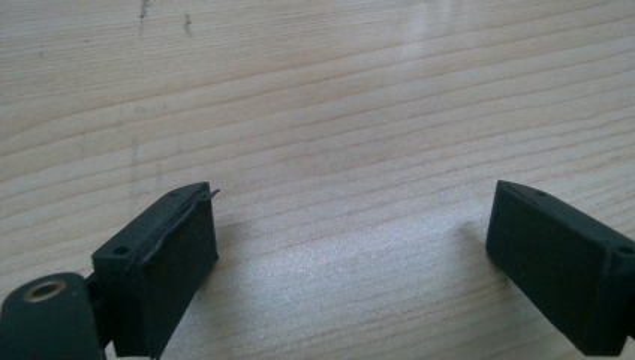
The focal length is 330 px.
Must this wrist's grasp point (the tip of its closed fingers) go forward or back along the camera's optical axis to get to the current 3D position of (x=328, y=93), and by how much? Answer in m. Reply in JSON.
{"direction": "forward", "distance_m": 0.019}

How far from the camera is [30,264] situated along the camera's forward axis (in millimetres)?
103

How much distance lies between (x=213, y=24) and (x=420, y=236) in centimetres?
13.1

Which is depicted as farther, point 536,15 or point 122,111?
point 536,15

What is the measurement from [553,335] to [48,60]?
8.51 inches

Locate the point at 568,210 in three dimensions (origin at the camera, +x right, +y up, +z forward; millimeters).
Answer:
(55, -7, 71)

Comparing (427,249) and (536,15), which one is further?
(536,15)

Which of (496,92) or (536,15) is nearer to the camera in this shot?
(496,92)

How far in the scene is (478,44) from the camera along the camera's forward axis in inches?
5.70

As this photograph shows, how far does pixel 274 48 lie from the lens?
144mm

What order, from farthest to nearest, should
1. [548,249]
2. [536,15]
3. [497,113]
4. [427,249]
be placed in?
[536,15], [497,113], [427,249], [548,249]

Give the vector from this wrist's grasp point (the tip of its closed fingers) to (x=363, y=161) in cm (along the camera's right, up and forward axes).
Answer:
(0.7, 1.4, 0.5)

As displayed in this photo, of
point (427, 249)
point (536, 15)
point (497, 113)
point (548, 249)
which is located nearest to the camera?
point (548, 249)

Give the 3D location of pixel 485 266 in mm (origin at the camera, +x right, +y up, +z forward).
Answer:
(53, -27, 101)

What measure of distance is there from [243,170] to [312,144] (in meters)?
0.027

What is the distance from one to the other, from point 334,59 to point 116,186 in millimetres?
100

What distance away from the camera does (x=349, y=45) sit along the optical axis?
0.476 feet

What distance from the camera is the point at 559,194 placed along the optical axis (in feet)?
0.368

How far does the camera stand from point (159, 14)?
0.156m

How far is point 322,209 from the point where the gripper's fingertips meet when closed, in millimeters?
9

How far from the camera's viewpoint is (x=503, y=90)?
13.3cm

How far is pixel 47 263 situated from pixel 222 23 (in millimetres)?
119

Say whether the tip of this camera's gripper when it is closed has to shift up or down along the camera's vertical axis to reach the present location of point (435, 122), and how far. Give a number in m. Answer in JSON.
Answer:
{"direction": "up", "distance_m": 0.030}

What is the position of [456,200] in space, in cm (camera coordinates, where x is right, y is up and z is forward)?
(4.8, -0.7, 11.1)

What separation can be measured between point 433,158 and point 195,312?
9.5cm

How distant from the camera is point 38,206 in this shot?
112mm

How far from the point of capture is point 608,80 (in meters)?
0.134
